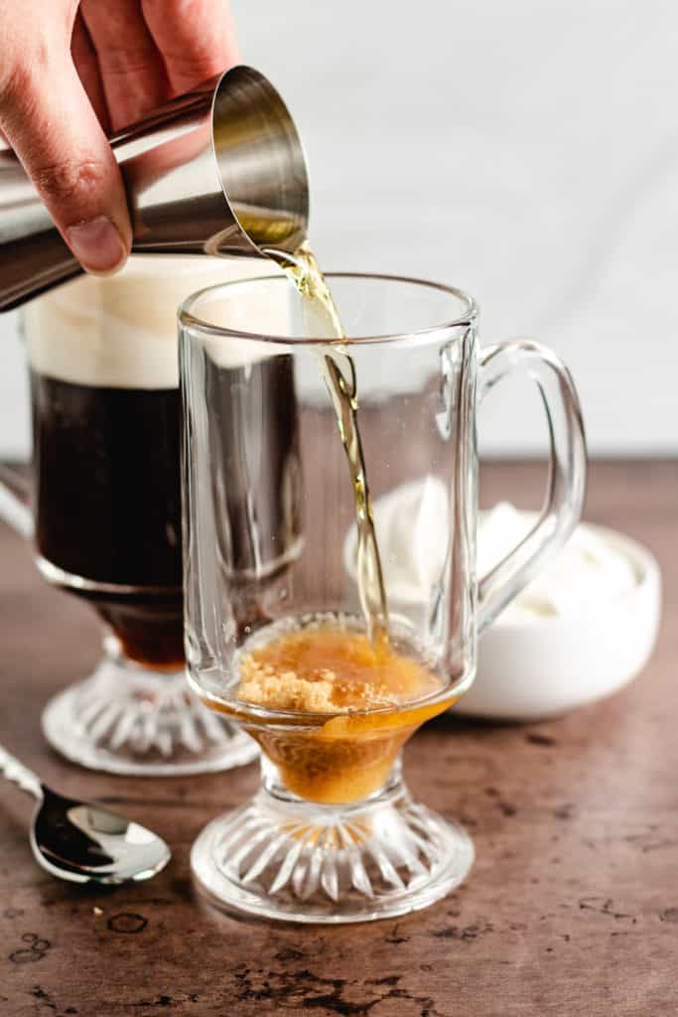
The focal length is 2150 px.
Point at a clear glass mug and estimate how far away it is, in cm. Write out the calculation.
Location: (306, 569)
Edges: (322, 921), (362, 280)
Apparent size = √((362 − 322)² + (921 − 280)²) = 642 px
Real size ≈ 16.5 cm
Distance from the camera = focal length × real size ÷ apparent size = 2150 × 16.5 ÷ 642 = 55.3 cm
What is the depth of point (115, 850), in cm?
56.3
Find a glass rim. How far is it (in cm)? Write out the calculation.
Location: (326, 341)
Edges: (177, 316), (475, 310)
Apparent size = √((475 − 177)² + (316 − 310)²) = 298 px
Real size ≈ 7.3 cm
Distance from the camera = focal length × real size ÷ apparent size = 2150 × 7.3 ÷ 298 = 52.7 cm
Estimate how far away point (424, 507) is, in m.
0.55
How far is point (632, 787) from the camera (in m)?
0.60
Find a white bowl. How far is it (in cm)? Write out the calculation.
Location: (557, 645)
Edges: (392, 611), (658, 624)
Apparent size = √((658 − 392)² + (624 − 611)²) = 266 px
Real size ≈ 7.8 cm
Distance from the camera = focal length × real size ÷ apparent size = 2150 × 7.8 ÷ 266 = 63.0 cm
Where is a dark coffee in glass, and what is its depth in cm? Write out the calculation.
Location: (121, 512)
Edges: (104, 281), (141, 773)
Apparent size = √((141 − 104)² + (773 − 281)²) = 493 px
Real size ≈ 14.0 cm
Distance from the camera = focal length × real size ÷ apparent size = 2150 × 14.0 ÷ 493 = 61.1 cm
